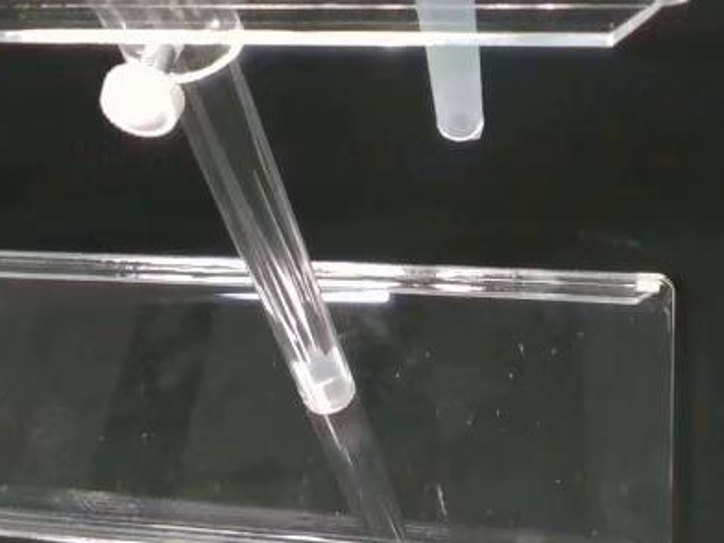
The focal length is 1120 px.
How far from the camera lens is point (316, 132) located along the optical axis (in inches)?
16.22

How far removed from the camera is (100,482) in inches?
13.24

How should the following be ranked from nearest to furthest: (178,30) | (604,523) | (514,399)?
(178,30) < (604,523) < (514,399)

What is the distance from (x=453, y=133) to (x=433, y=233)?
138mm

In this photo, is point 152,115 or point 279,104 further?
point 279,104

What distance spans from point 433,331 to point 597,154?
9.0 cm

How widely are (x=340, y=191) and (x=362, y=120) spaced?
0.112ft

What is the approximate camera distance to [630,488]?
30.4 centimetres

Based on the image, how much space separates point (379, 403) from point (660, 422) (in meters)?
0.08

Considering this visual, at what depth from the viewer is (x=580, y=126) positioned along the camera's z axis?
390mm

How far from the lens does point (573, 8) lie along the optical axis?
15.6 centimetres

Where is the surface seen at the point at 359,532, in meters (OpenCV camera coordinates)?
(-0.001, 0.071, 0.311)

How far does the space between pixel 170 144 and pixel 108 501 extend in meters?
0.14

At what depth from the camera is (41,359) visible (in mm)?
368

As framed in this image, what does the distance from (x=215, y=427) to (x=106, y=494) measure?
0.04 meters

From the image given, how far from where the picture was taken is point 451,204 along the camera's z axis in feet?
1.24

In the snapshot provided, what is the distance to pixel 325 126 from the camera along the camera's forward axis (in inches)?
16.23

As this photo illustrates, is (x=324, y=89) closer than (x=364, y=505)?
No

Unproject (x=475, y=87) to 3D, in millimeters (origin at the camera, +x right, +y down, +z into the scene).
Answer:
(23, -37, 225)

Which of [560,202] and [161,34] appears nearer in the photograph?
[161,34]

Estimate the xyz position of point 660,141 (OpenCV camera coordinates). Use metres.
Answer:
(0.102, -0.044, 0.379)

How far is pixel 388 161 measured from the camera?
396 mm

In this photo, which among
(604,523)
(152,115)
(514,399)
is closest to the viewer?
(152,115)
